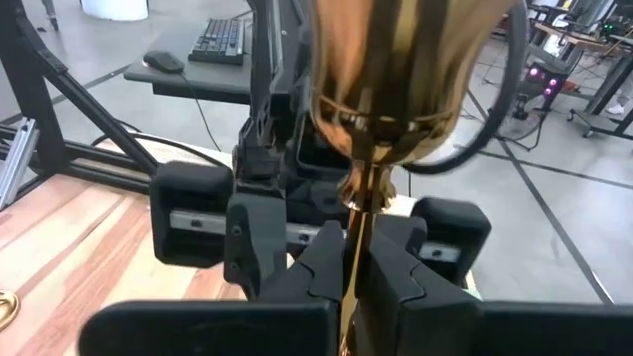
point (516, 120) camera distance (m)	3.073
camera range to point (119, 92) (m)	2.551
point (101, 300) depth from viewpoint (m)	0.417
